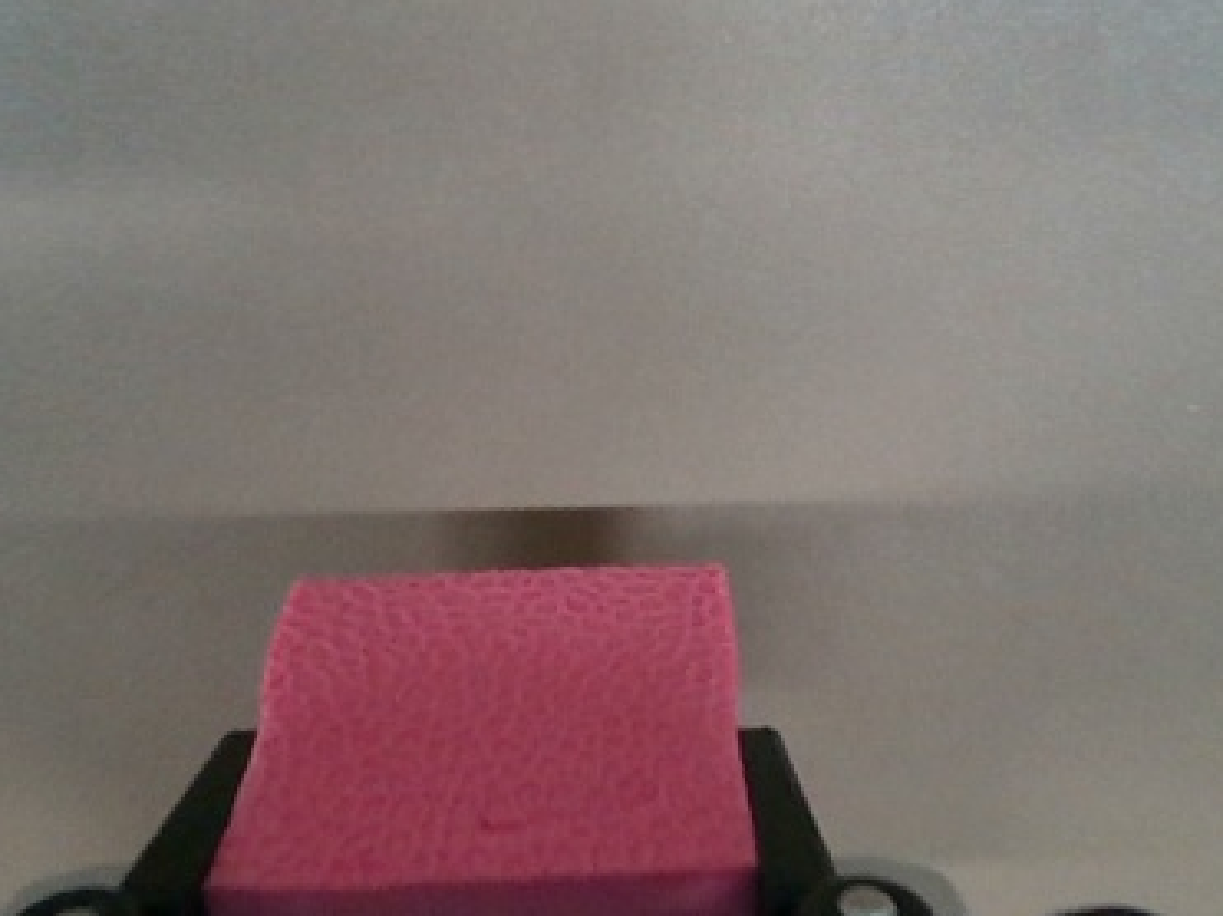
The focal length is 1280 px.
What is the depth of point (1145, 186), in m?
0.185
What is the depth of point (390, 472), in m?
0.201
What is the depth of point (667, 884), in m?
0.122
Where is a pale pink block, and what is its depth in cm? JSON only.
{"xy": [482, 887], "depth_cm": 12.1}
